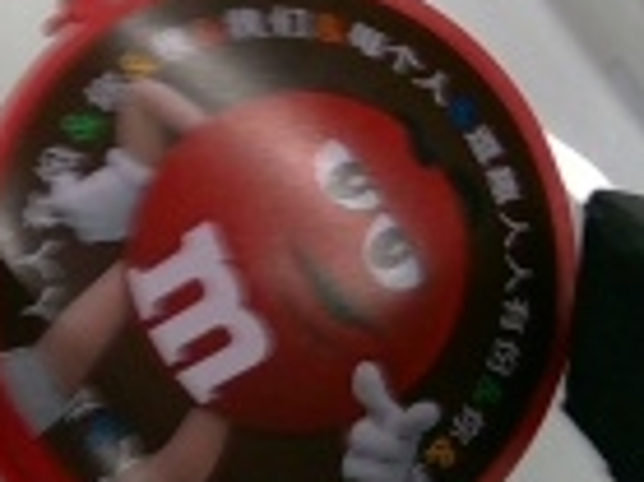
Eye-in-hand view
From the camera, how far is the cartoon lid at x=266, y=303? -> around 9.2 centimeters
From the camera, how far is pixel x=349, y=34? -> around 9.3 centimeters
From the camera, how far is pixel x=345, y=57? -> around 9.3 centimeters
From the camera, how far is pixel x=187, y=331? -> around 9.2 centimeters
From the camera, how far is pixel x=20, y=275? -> around 9.1 centimeters
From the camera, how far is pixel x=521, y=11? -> around 19.3 centimeters
